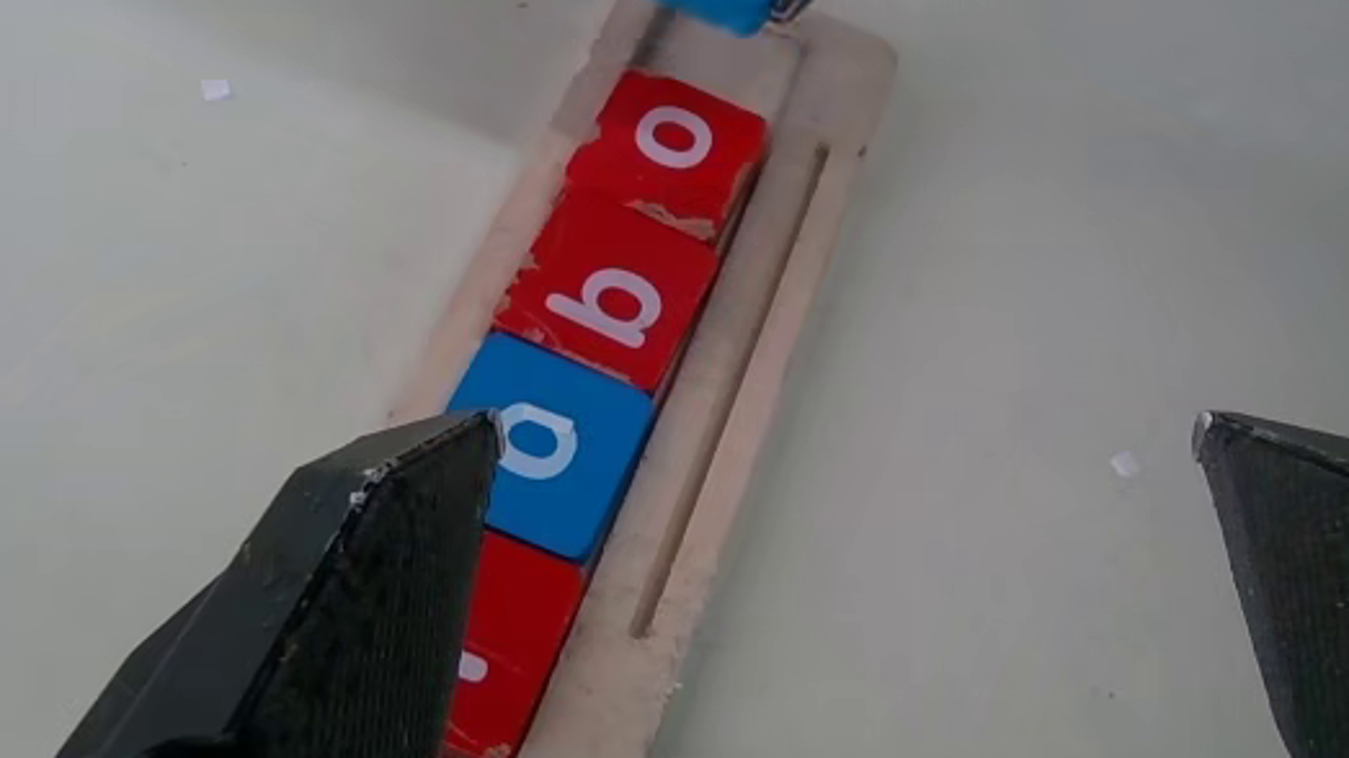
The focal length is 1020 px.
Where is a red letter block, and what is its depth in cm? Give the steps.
Pixel: (674, 150)
Opposite edges: (599, 125), (747, 184)
Apparent size = sqrt((747 - 599)^2 + (184 - 125)^2) = 159 px
Actual size ≈ 3.1 cm
Distance from the camera = focal length * actual size / apparent size = 1020 * 3.1 / 159 = 19.9 cm
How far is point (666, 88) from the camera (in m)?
0.203
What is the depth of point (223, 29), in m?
0.196
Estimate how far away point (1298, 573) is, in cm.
8.3
